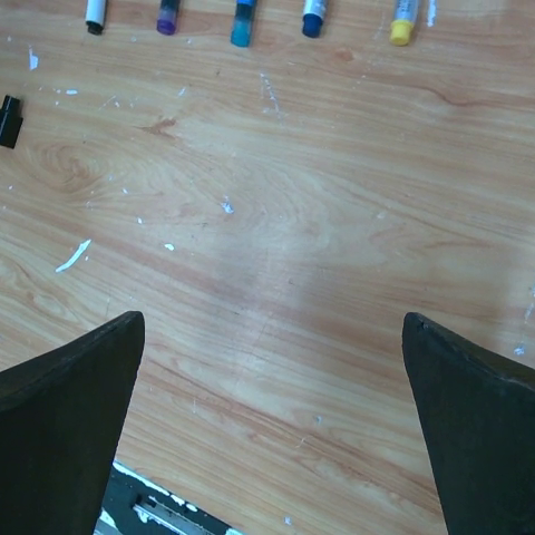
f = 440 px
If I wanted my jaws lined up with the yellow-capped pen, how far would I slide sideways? 0.067m to the right.
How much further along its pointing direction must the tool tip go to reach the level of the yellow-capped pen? 0.134m.
